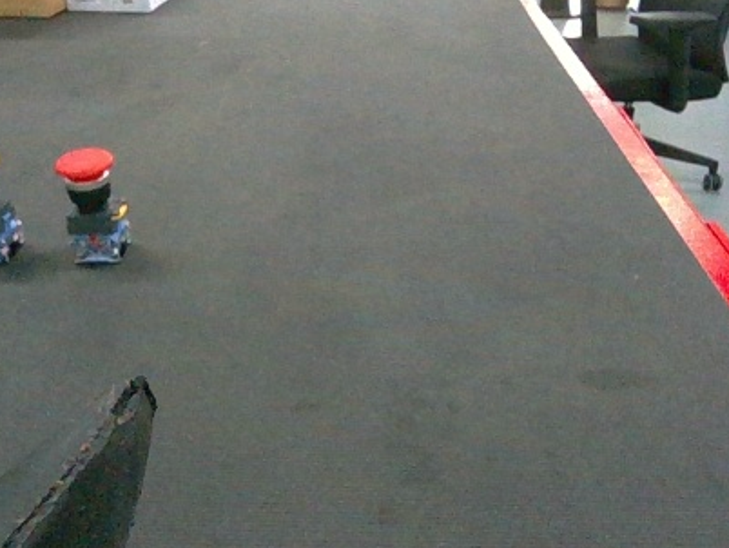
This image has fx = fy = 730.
1. distance from camera to point <405, 207>?
About 61.3 centimeters.
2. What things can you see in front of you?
I can see a red-capped push button, part of another small bluish object, a dark surface with a red strip along its edge, a black office chair, parts of boxes and a dark finger-like piece in the foreground.
3. Say which is nearer to the lens: point <332, 120> or point <515, 490>.
Point <515, 490>.
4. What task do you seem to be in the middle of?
I may be about to reach for something on the dark surface, but my exact task isn't clear.
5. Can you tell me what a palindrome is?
A palindrome is a word or phrase that reads the same forwards and backwards, such as 'level'.
6. Which one is more distant from the lens: point <379, 156> or point <260, 53>?
Point <260, 53>.
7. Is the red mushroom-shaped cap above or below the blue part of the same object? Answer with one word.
Above
8. Assess if point <182, 160> is at a larger distance from the camera than the red edge strip at <728, 273>. Return a boolean.
True
